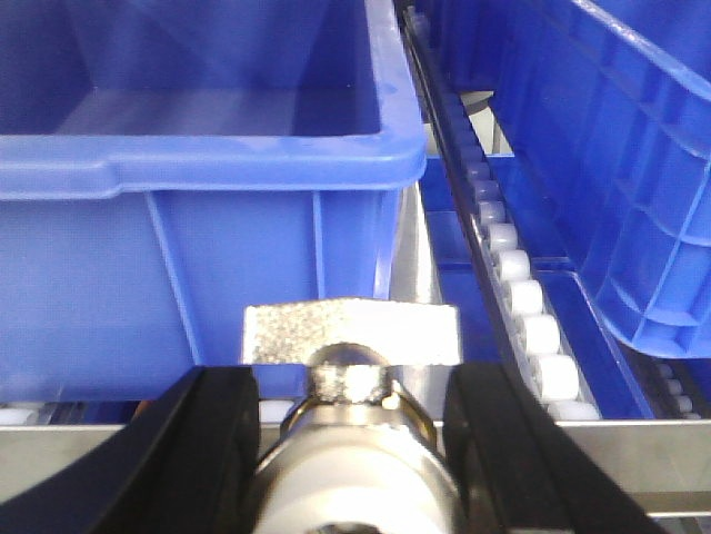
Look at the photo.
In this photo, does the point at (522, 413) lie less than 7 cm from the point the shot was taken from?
no
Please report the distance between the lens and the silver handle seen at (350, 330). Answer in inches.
Depth: 4.4 in.
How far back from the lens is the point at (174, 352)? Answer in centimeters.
It's 29.2 cm away.
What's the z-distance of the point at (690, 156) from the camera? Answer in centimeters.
Somewhere near 28.7 cm.
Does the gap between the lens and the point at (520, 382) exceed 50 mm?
yes
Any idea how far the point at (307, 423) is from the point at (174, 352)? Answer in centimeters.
21.1 cm
